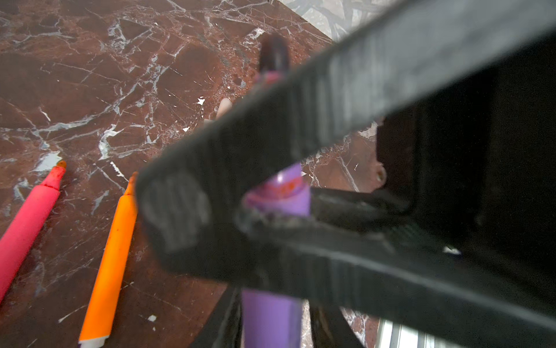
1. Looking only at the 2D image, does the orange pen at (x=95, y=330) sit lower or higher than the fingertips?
In the 2D image, the orange pen at (x=95, y=330) appears lower than the fingertips.
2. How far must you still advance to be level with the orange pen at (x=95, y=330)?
Roughly 1.0 centimeters.
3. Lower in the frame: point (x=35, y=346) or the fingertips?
In the frame, point (x=35, y=346) appears lower than the fingertips.
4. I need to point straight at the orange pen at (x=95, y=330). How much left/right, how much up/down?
Shift it 11.6 centimeters left and 5.3 centimeters down.
